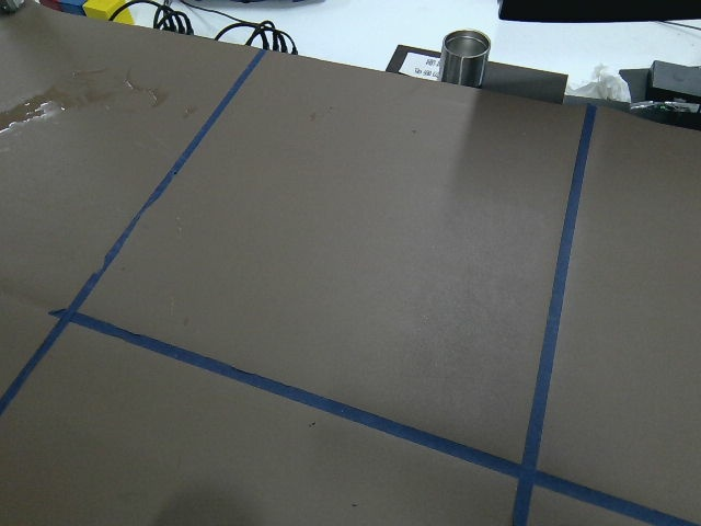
Question: Before I do anything, I need to know how wide the small metal cup at pixel (466,46) is.
Answer: Approximately 5.3 cm

Question: camera to the small metal cup at pixel (466,46) distance pls
Answer: Approximately 60.6 cm

